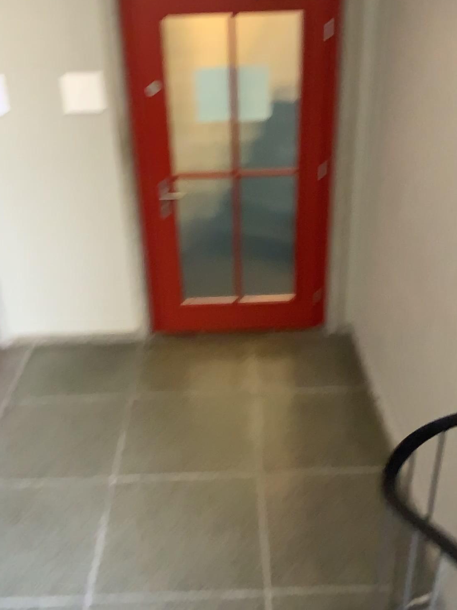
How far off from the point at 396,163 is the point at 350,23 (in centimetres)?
100

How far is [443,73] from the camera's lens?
238cm

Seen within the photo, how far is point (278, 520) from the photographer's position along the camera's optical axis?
300 centimetres

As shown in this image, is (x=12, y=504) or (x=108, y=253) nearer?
(x=12, y=504)

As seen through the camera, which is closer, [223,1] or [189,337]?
[223,1]

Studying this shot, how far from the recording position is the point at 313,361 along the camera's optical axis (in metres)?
4.18

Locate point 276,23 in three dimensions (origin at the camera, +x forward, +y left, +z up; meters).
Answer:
(3.58, -0.26, 1.53)

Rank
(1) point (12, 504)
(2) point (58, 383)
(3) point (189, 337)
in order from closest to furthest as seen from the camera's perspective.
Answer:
1. (1) point (12, 504)
2. (2) point (58, 383)
3. (3) point (189, 337)

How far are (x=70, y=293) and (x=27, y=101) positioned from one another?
1212mm

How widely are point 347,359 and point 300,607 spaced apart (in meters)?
1.85

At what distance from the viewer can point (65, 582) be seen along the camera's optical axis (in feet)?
9.01

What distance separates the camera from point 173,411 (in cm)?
374

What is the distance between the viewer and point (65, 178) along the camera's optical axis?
3902mm

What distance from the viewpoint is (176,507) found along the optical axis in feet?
10.1

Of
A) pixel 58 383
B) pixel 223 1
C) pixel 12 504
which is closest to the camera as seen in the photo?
pixel 12 504

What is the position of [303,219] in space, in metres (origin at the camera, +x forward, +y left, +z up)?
(4.07, -0.47, 0.53)

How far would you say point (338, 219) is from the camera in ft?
13.4

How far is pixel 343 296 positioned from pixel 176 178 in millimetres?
1292

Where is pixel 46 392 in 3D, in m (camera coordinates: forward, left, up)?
(3.94, 1.08, -0.52)

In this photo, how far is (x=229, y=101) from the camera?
3.78 metres

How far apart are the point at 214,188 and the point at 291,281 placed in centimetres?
80

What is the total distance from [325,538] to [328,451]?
0.57 metres

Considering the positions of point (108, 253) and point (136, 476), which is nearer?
point (136, 476)
